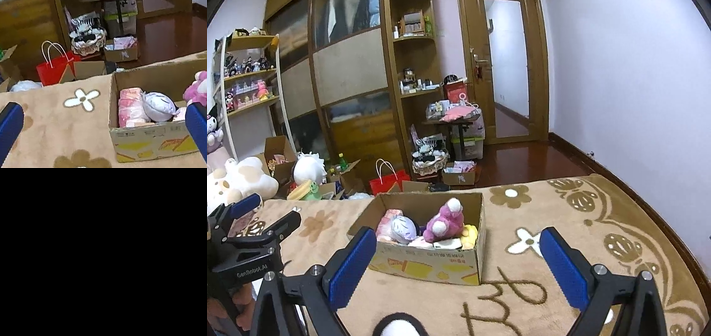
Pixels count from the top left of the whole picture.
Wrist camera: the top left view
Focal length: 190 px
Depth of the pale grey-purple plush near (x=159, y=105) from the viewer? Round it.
That's 32 centimetres.

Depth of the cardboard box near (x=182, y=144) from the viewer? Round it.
That's 29 centimetres.

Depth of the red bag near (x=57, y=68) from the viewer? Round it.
That's 93 centimetres.

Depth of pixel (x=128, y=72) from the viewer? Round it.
That's 37 centimetres.

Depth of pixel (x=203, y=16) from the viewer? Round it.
That's 189 centimetres.

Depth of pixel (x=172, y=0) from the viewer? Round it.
That's 197 centimetres.

